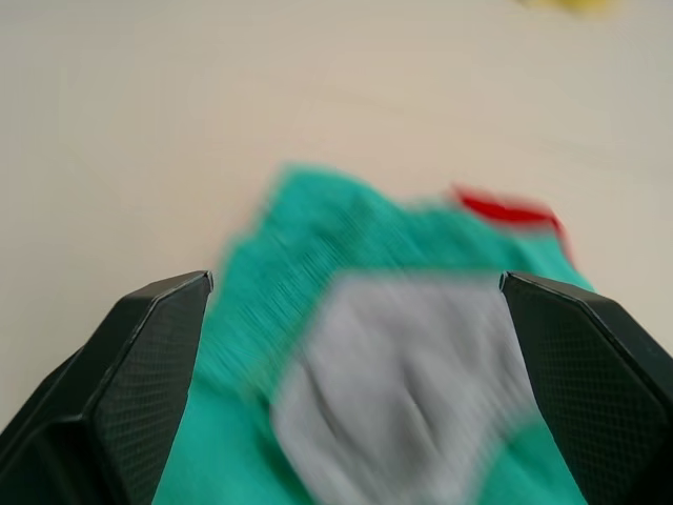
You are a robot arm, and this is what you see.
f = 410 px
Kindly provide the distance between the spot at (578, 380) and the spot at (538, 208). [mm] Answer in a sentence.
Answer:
A string stretched from the spot at (578, 380) to the spot at (538, 208) would measure 222 millimeters.
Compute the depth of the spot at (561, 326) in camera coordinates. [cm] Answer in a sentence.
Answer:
In this image, the depth of the spot at (561, 326) is roughly 7.6 centimeters.
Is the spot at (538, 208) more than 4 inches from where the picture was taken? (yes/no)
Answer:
Yes.
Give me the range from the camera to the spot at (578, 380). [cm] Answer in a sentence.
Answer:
From where the picture was taken, the spot at (578, 380) is about 7.1 centimeters away.
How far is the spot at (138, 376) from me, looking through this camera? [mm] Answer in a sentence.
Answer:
From the lens, the spot at (138, 376) is about 64 millimeters away.
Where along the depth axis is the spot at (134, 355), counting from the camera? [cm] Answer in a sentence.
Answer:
The camera sees the spot at (134, 355) at a depth of 6.3 centimeters.
